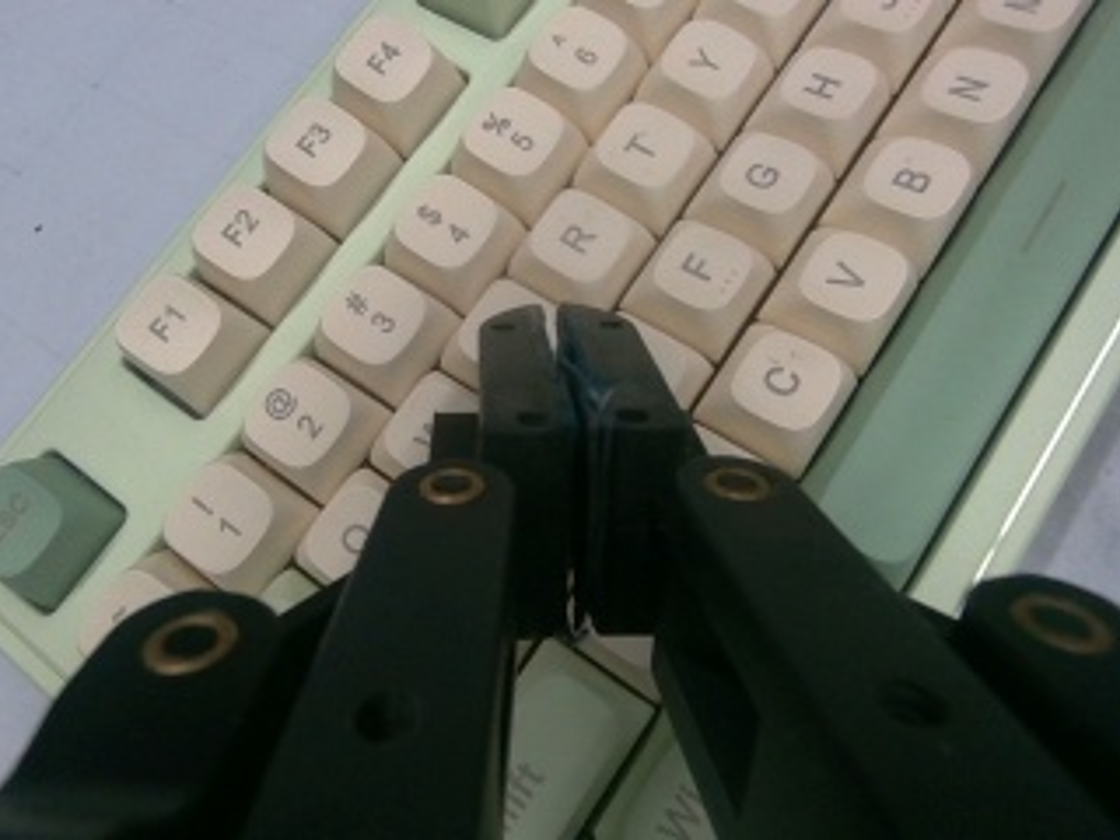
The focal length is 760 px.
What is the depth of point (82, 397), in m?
0.13
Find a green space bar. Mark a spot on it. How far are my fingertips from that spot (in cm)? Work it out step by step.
Where the fingertips would meet: at (545, 387), depth ≈ 10.8 cm
Green space bar: at (929, 404), depth ≈ 10.4 cm
Forward = object depth - fingertip depth = 10.4 - 10.8 = -0.4 cm
Right of the fingertips ≈ 5.3 cm
Down from the fingertips ≈ 0.2 cm
Total distance = √(forward² + right² + down²) = √((-0.4)² + 5.3² + 0.2²) = 5.3 cm
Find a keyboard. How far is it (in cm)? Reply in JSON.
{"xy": [880, 194], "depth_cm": 11.3}
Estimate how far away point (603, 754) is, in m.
0.10
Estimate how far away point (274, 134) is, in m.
0.12
